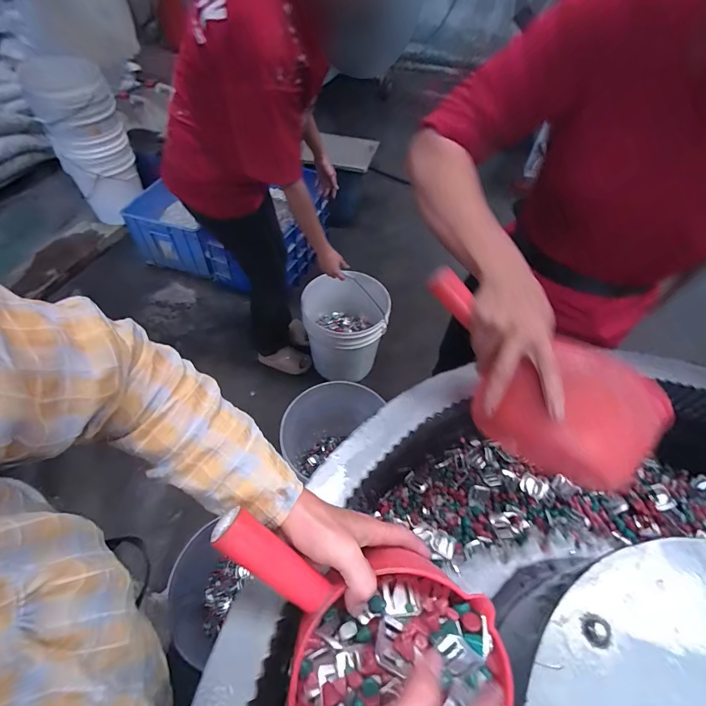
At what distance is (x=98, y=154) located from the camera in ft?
5.373

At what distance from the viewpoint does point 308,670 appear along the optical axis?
278 mm

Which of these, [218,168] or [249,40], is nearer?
[249,40]

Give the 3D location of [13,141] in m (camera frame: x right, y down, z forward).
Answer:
(-1.774, -1.104, 1.919)

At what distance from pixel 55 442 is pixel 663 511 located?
2.623ft

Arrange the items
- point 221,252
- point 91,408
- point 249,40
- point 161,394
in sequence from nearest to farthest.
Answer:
point 91,408 < point 161,394 < point 249,40 < point 221,252

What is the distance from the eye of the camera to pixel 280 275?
1.642 m

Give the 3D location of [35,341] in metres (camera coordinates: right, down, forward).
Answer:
(-0.180, -0.006, 0.208)

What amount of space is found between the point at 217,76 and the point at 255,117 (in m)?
0.112

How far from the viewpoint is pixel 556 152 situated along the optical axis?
0.461m

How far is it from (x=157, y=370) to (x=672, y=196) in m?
0.605

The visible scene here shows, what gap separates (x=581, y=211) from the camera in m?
0.510

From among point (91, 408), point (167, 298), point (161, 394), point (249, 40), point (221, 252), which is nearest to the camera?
point (91, 408)

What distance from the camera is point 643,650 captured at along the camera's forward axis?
1.092 ft

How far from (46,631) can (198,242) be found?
5.449ft

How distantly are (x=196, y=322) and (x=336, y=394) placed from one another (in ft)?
3.133

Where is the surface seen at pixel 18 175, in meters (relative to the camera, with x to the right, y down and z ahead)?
(-1.737, -0.922, 1.907)

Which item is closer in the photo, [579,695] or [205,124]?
[579,695]

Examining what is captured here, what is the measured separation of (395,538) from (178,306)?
1.749 m

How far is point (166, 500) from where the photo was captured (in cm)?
122.0

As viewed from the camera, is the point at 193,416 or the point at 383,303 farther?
the point at 383,303

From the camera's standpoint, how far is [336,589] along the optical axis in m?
0.278

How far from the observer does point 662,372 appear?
53.2 centimetres
